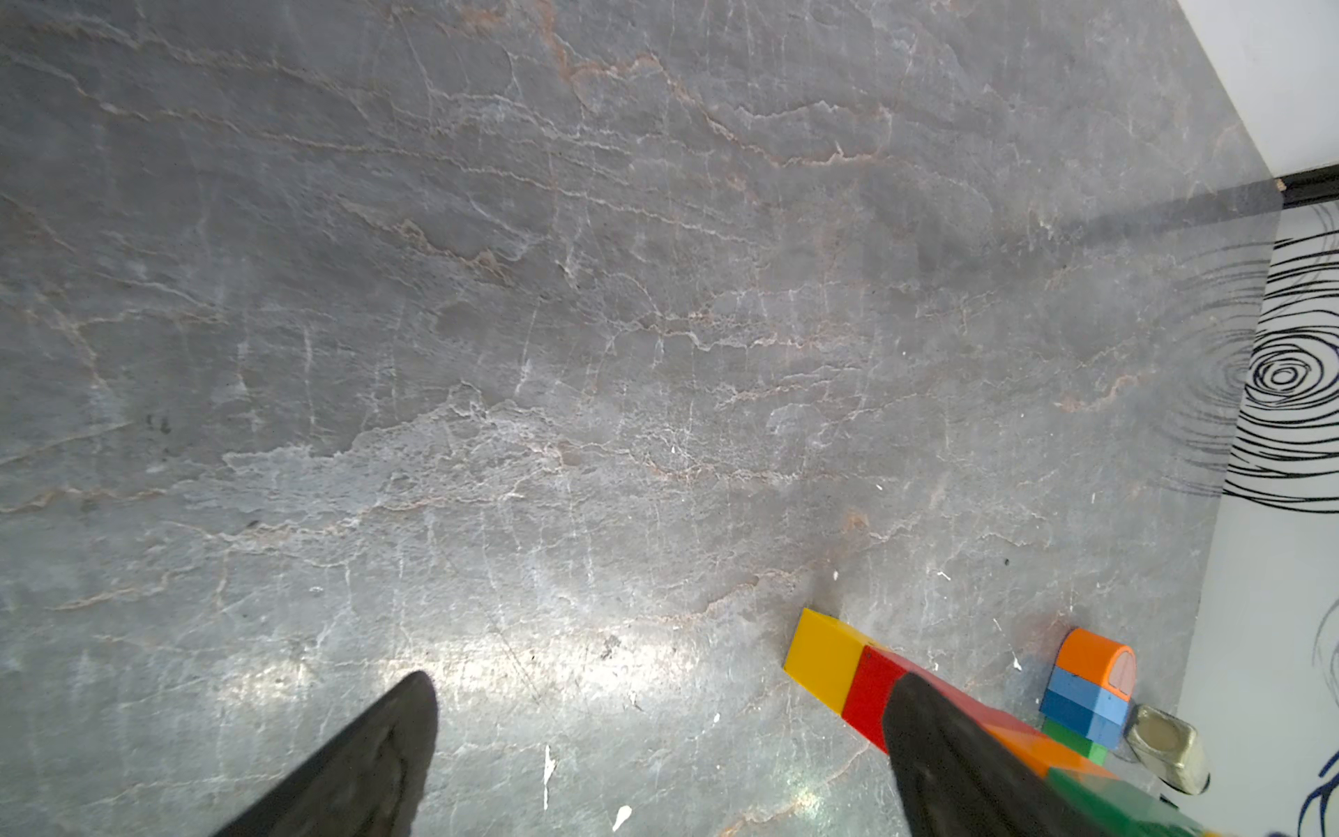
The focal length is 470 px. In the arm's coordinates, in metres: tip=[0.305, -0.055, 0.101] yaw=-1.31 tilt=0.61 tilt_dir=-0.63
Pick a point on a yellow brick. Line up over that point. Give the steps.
Yellow brick: at (830, 643)
Where the gripper would land: (546, 545)
Offset right in the picture: about 0.129 m
Offset up in the picture: about -0.060 m
Picture right, in the arm's axes = (cos(yaw), sin(yaw)) = (cos(-1.31), sin(-1.31)) = (0.258, -0.966)
Picture up, in the arm's axes = (-sin(yaw), cos(yaw)) = (0.966, 0.258)
Move = offset right * picture right + offset up * picture up = 0.129 * (0.258, -0.966) + (-0.060) * (0.966, 0.258) = (-0.025, -0.140) m
New position = tip + move = (0.305, -0.055) + (-0.025, -0.140) = (0.280, -0.195) m
Length of the move = sqrt((-0.025)^2 + (-0.140)^2) = 0.142 m
Already lined up (within 0.02 m)? 0.142 >= 0.02, so no
